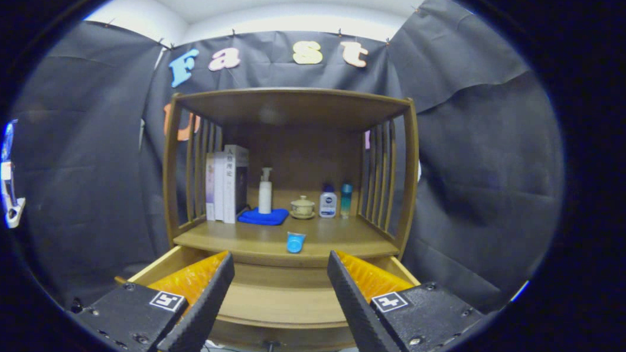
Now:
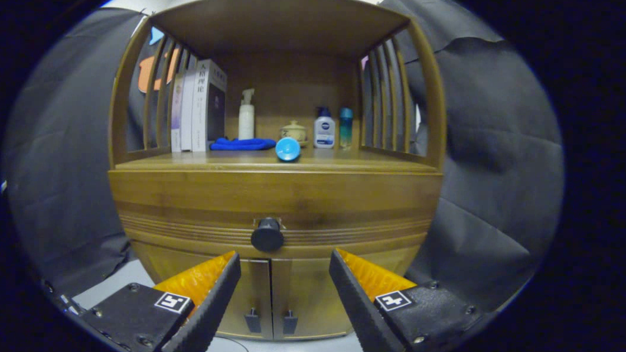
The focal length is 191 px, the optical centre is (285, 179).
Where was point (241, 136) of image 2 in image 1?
[261, 210]
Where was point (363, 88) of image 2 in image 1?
[363, 161]
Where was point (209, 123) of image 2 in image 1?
[236, 200]
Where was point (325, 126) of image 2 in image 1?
[328, 200]
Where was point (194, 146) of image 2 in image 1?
[225, 218]
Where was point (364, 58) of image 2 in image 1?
[367, 132]
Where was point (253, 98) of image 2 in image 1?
[270, 175]
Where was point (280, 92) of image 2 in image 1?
[294, 168]
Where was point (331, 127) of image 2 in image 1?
[333, 201]
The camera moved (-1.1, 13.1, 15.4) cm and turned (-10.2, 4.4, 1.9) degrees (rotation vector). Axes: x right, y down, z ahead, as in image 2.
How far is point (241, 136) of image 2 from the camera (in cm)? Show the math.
In image 1: (261, 210)
Lens distortion: too large to triangulate
Depth ≈ 51.2 cm
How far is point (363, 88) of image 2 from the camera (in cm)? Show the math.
In image 1: (363, 161)
Lens distortion: too large to triangulate
Depth ≈ 47.8 cm
